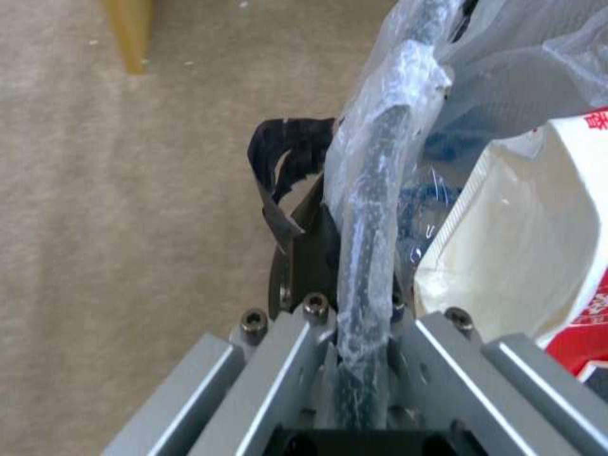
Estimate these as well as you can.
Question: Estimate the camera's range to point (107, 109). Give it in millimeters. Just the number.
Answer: 480

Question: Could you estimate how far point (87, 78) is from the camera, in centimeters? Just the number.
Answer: 49.1

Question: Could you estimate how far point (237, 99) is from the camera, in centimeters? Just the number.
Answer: 51.7

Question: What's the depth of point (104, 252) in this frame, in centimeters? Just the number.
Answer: 41.5

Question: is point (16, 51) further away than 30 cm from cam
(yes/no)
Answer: Yes.

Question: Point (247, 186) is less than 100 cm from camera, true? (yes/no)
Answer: Yes.

